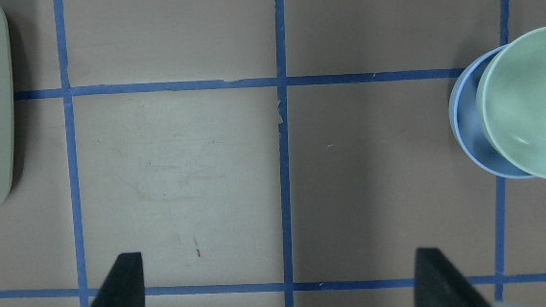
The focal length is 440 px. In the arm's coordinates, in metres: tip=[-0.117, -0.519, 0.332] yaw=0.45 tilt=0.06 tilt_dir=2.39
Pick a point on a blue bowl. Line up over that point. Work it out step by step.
Blue bowl: pixel (463, 113)
Where the gripper would land: (262, 135)
Error right in the image ≈ 0.200 m
Error up in the image ≈ 0.024 m
Image right, in the arm's axes = (cos(yaw), sin(yaw)) = (cos(0.45), sin(0.45)) = (0.900, 0.435)
Image up, in the arm's axes = (-sin(yaw), cos(yaw)) = (-0.435, 0.900)
Move = error right · image right + error up · image up = 0.200 · (0.900, 0.435) + 0.024 · (-0.435, 0.900) = (0.170, 0.109) m
Goal = tip + move = (-0.117, -0.519) + (0.170, 0.109) = (0.053, -0.410) m
Length of the move = √(0.170² + 0.109²) = 0.202 m
Lined up to begin with (within 0.02 m)? 0.202 ≥ 0.02, so no
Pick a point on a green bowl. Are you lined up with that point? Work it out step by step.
Green bowl: pixel (510, 99)
Where the gripper would land: (262, 135)
Error right in the image ≈ 0.266 m
Error up in the image ≈ 0.036 m
Image right, in the arm's axes = (cos(yaw), sin(yaw)) = (cos(0.45), sin(0.45)) = (0.900, 0.435)
Image up, in the arm's axes = (-sin(yaw), cos(yaw)) = (-0.435, 0.900)
Move = error right · image right + error up · image up = 0.266 · (0.900, 0.435) + 0.036 · (-0.435, 0.900) = (0.224, 0.148) m
Goal = tip + move = (-0.117, -0.519) + (0.224, 0.148) = (0.107, -0.371) m
Length of the move = √(0.224² + 0.148²) = 0.268 m
Lined up (within 0.02 m)? 0.268 ≥ 0.02, so no
